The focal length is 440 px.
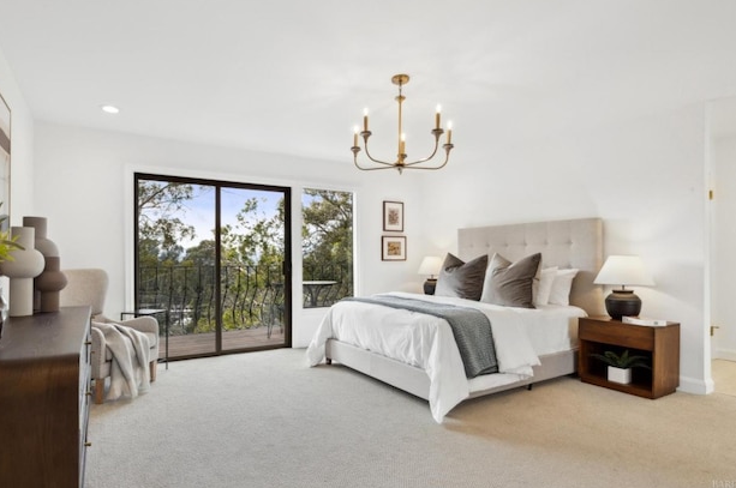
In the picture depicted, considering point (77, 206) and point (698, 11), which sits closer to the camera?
point (698, 11)

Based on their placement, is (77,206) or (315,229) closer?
(77,206)

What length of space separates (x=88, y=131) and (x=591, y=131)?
5.00 metres

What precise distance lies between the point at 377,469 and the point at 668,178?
3.49m

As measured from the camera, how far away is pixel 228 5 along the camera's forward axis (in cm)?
222

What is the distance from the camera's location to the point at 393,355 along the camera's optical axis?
3.63 m

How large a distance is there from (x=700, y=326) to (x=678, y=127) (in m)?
1.70

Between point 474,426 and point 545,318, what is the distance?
1.38 metres

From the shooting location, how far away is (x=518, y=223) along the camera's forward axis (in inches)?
203

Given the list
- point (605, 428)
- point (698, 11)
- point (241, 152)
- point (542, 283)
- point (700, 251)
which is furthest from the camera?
point (241, 152)

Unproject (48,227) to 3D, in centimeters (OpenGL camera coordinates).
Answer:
(-295, 16, -408)

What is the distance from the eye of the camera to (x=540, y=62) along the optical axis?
2.86 meters

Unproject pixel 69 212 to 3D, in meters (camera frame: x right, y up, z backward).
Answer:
(-2.85, 0.30, -4.21)

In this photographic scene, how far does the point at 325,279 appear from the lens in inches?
230

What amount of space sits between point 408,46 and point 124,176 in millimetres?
3344

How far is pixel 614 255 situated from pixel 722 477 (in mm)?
2139

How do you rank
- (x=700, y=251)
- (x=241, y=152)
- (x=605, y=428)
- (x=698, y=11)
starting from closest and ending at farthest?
(x=698, y=11)
(x=605, y=428)
(x=700, y=251)
(x=241, y=152)

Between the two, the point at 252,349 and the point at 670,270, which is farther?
the point at 252,349

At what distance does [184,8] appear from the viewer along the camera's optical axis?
226 centimetres

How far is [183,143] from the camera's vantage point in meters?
4.85

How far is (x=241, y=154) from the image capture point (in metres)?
5.20

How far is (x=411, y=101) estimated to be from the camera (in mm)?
3567

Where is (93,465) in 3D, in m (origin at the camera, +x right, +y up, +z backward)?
(-1.49, -1.21, -2.39)
